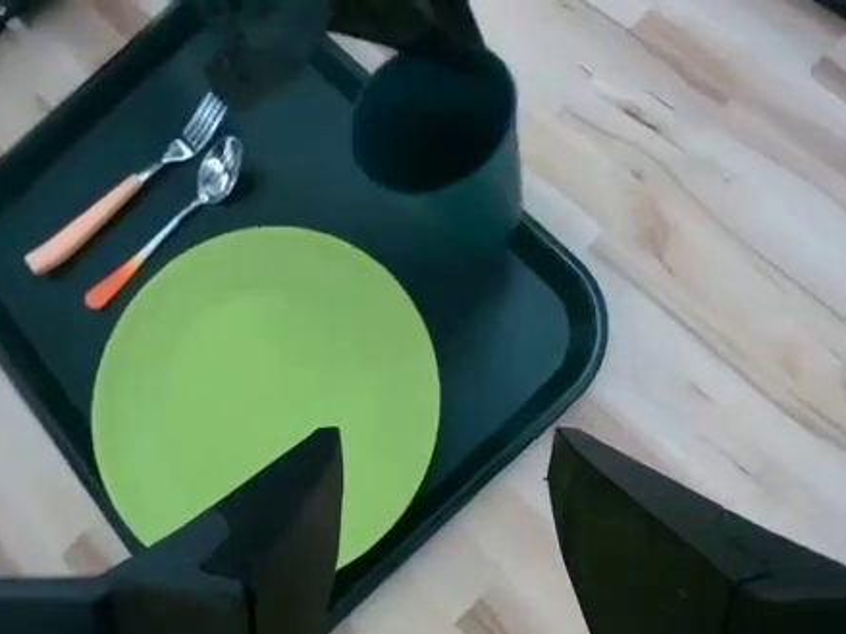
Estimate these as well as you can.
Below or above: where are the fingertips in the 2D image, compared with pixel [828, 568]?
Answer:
above
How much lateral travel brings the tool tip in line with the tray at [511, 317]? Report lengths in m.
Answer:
0.072 meters right
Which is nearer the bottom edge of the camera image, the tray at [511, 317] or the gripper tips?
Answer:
the gripper tips
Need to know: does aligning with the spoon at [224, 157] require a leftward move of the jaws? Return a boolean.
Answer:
true
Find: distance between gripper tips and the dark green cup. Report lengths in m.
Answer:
0.273 meters
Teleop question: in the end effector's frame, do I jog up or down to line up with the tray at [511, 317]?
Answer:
down
